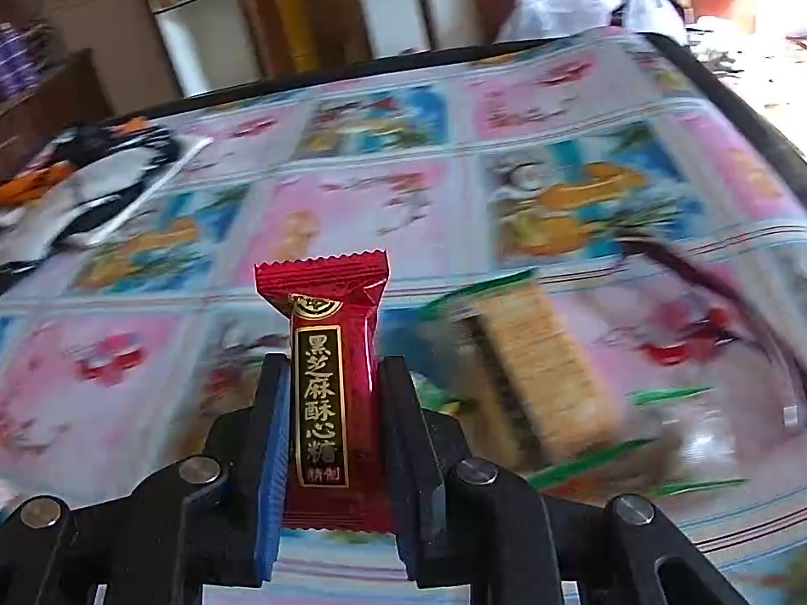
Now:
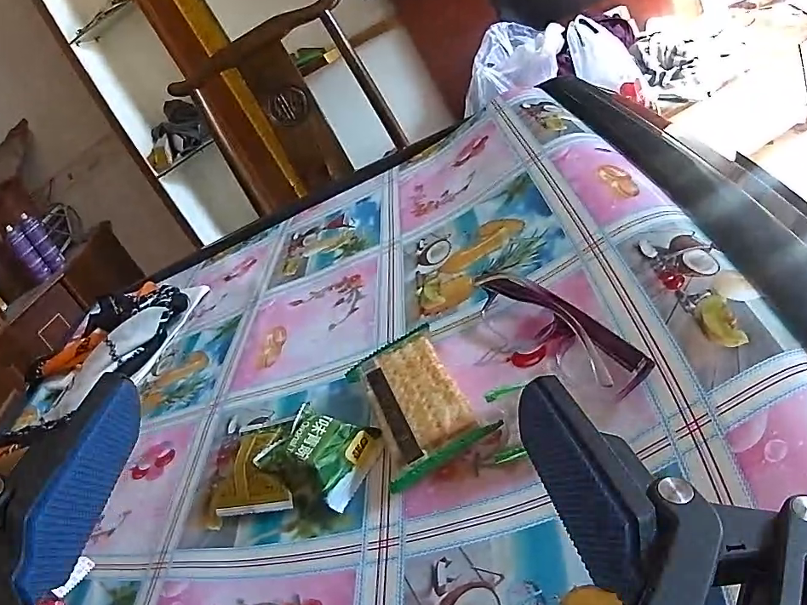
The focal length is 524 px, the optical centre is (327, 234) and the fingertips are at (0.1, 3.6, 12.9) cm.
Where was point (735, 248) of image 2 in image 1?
out of view
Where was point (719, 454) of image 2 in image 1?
out of view
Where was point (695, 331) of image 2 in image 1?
out of view
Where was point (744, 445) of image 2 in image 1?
out of view
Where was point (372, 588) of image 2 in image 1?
out of view
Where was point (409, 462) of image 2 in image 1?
[535, 469]
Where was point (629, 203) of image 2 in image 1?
[774, 203]
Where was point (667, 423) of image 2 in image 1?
out of view
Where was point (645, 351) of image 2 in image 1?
out of view
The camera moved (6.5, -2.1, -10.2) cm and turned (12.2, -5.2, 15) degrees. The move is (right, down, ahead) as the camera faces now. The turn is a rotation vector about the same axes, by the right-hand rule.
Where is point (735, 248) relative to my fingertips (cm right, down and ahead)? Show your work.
Match in image 1: out of view, so can't triangulate
Estimated depth: about 22.4 cm
Right of the camera: about 22.5 cm
Down from the camera: about 0.7 cm
Offset = (right, down, depth) - fingertips = (22.5, 0.7, 22.4) - (0.1, 3.6, 12.9) = (22.4, -2.9, 9.5) cm
Between the fingers? no
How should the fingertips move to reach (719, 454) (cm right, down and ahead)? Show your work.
Match in image 1: out of view, so can't triangulate
Estimated depth: about 14.6 cm
Right of the camera: about 15.1 cm
Down from the camera: about 8.5 cm
Offset = (right, down, depth) - fingertips = (15.1, 8.5, 14.6) - (0.1, 3.6, 12.9) = (15.0, 4.9, 1.7) cm
Between the fingers? no
